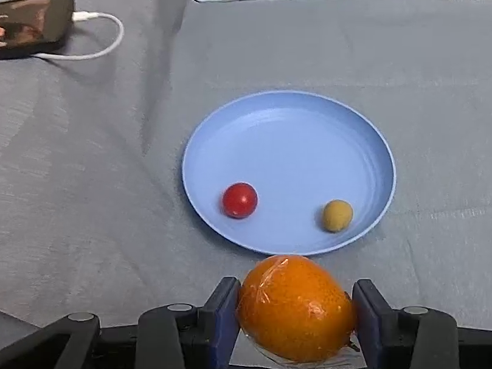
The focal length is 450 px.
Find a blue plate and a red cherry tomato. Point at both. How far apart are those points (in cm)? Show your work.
Blue plate: pixel (289, 114), depth ≈ 48.6 cm
Red cherry tomato: pixel (240, 200), depth ≈ 39.5 cm
Gap in the image plane ≈ 9.8 cm
Depth gap = 48.6 - 39.5 = 9.1 cm
Distance = √(gap in the image plane² + depth gap²) = √(9.8² + 9.1²) = 13.4 cm
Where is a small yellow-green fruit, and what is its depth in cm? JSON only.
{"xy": [336, 216], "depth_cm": 39.7}
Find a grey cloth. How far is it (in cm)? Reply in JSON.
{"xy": [435, 65], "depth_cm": 57.5}
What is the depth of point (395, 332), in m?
0.100
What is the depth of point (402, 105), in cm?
52.5
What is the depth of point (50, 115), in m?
0.304
